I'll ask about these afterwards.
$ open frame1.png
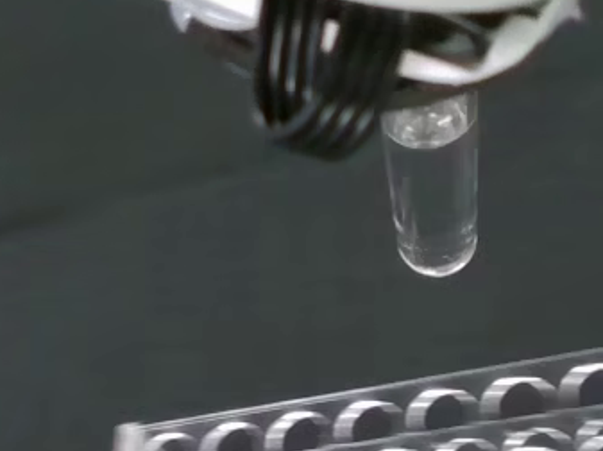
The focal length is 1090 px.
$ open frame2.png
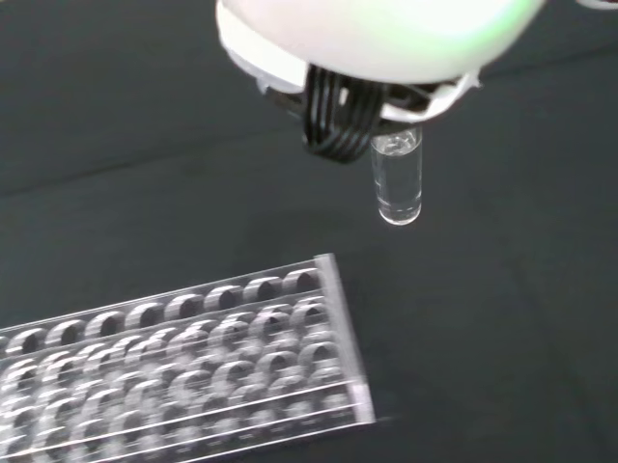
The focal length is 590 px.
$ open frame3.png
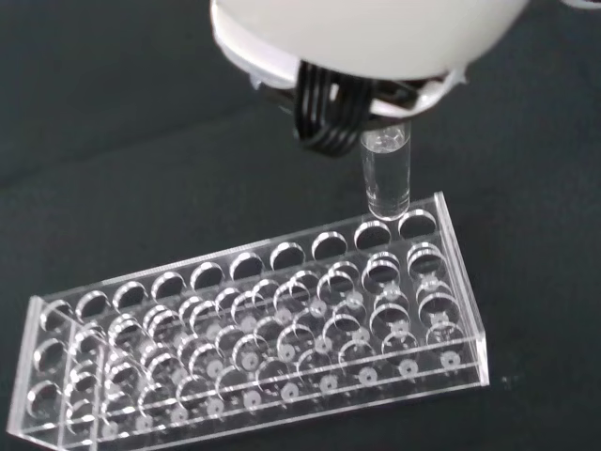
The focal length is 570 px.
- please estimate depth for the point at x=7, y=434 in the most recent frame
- 0.38 m
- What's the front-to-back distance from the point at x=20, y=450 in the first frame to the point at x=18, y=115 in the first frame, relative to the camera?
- 0.15 m
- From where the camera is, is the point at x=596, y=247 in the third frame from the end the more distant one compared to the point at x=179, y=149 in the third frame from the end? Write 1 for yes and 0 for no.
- 0
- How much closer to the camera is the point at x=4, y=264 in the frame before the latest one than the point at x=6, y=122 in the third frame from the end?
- 0.15 m
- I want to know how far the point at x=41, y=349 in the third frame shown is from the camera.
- 0.34 m
